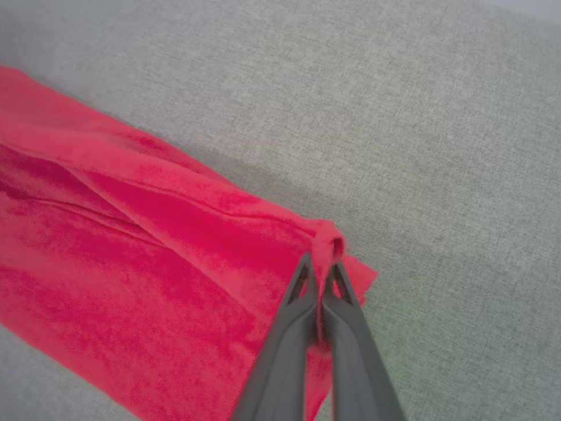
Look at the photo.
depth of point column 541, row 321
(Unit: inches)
It's about 5.3 inches away.
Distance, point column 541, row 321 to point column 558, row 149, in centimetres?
Roughly 10.8 centimetres in a straight line.
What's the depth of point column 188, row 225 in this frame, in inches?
About 6.4 inches.
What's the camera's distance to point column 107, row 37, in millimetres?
Approximately 253 millimetres.
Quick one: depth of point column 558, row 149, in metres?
It's about 0.160 metres away.
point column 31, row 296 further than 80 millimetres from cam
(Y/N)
Y.
